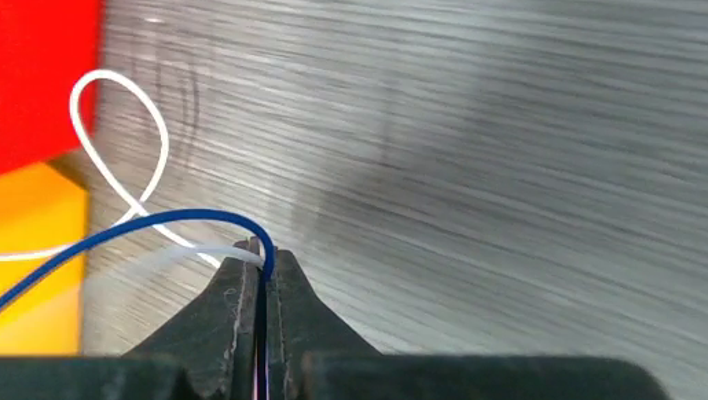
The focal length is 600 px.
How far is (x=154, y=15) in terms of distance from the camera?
161 millimetres

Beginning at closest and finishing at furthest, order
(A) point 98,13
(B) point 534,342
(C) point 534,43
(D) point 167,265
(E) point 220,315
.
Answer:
(E) point 220,315 → (C) point 534,43 → (B) point 534,342 → (A) point 98,13 → (D) point 167,265

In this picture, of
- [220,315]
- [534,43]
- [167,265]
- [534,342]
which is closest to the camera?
[220,315]

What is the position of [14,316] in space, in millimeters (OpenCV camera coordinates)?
(-120, 42, 196)

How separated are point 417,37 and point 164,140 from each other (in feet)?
0.289

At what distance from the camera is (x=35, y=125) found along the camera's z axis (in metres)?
0.163

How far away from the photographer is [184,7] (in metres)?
0.155

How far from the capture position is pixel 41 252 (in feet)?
0.622

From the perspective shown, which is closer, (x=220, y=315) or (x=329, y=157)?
(x=220, y=315)

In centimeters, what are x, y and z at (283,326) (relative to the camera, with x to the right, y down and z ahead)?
(-1.1, 2.0, 9.2)

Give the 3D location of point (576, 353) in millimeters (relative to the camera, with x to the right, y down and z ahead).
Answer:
(47, 33, 135)

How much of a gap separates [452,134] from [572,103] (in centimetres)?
2.4

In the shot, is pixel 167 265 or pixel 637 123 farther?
pixel 167 265

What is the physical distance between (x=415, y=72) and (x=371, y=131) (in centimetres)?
1.8

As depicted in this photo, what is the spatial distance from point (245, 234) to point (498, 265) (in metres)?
0.073

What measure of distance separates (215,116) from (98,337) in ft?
0.427

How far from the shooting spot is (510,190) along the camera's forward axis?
129 mm

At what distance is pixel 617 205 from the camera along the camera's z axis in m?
0.120

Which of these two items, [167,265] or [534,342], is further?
[167,265]

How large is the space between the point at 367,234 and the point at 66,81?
0.099m

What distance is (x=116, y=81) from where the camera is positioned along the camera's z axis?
0.179 m

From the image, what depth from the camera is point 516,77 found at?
12.1 centimetres

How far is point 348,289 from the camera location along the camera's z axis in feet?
0.527
